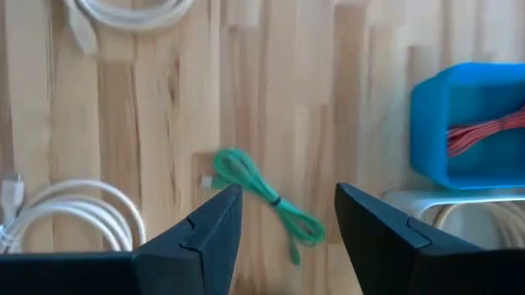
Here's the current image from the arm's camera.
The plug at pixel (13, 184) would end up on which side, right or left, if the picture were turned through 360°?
left
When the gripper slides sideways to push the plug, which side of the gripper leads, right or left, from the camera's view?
left
